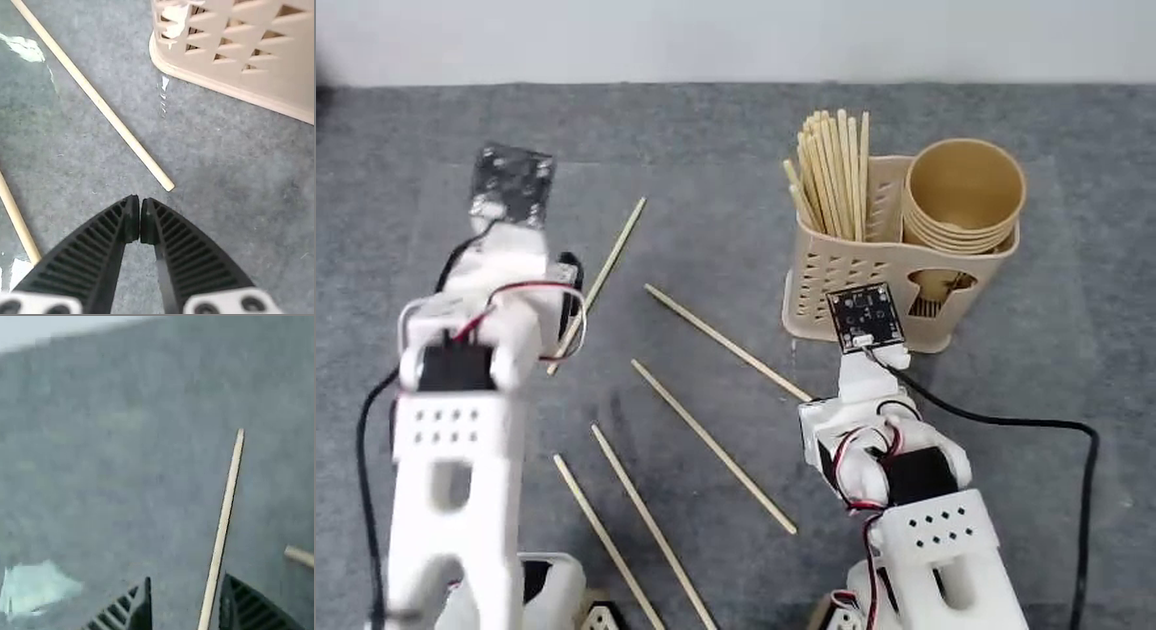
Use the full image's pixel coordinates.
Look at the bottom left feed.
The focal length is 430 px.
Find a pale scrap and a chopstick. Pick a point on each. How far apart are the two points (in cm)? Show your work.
Pale scrap: pixel (36, 588), depth ≈ 28.8 cm
Chopstick: pixel (214, 568), depth ≈ 27.1 cm
Difference in the image plane ≈ 11.8 cm
Depth difference = 28.8 - 27.1 = 1.7 cm
Total distance = √(difference in the image plane² + depth difference²) = √(11.8² + 1.7²) = 11.9 cm
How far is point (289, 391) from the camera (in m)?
0.323
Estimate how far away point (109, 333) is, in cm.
38.5
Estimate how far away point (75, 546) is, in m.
0.296
